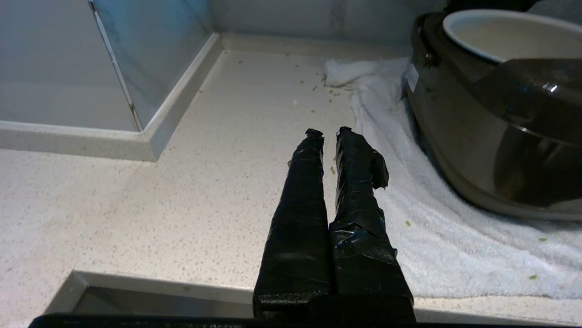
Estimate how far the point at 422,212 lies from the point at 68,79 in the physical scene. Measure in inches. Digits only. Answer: 19.0
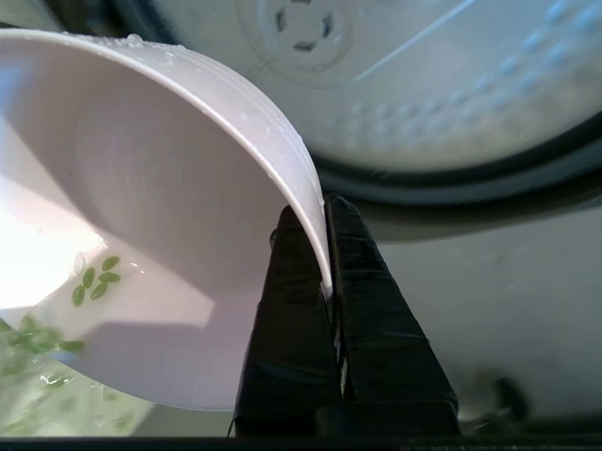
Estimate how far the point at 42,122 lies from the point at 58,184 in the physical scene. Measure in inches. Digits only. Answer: 1.1
